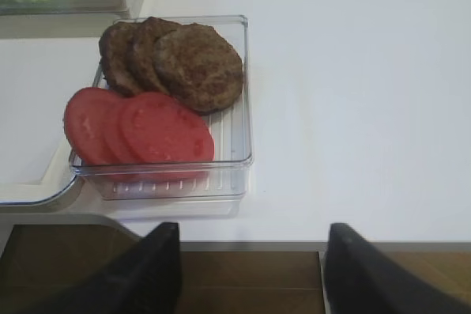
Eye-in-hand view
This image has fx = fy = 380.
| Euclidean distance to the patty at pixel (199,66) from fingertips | 270 millimeters. |
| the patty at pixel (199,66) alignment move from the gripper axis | 49 millimeters left, 26 millimeters up. |
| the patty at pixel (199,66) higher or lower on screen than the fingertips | Higher. |
